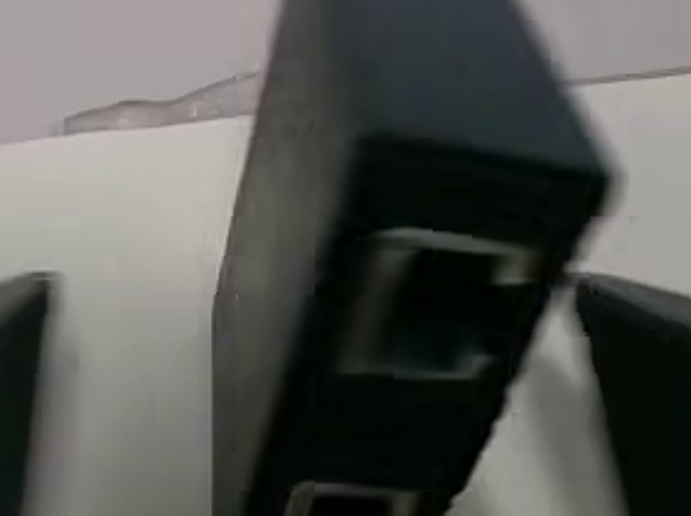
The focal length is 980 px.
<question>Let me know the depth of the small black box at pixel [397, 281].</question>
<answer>6.7 cm</answer>
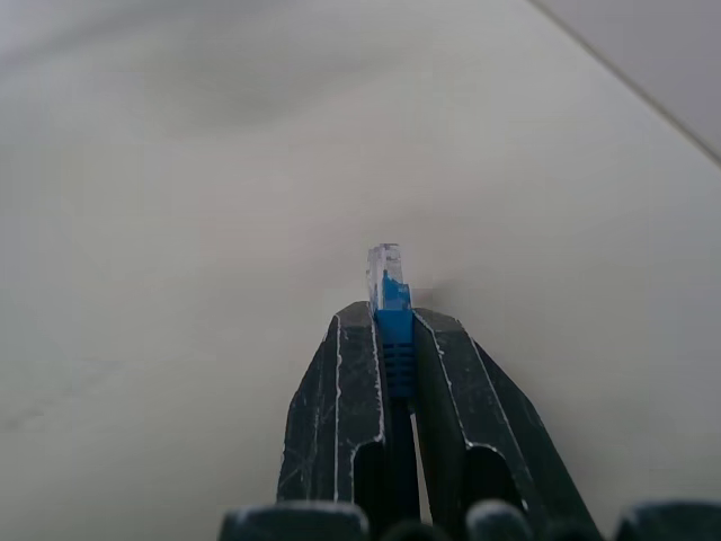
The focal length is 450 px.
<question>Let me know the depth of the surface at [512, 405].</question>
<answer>6.4 cm</answer>
